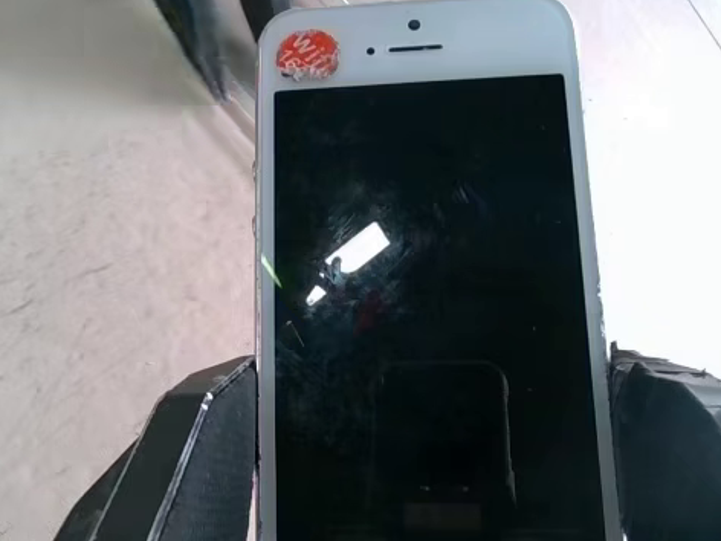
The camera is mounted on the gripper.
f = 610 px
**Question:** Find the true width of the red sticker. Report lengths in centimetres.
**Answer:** 1.2 cm.

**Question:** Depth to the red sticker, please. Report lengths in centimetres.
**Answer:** 11.1 cm.

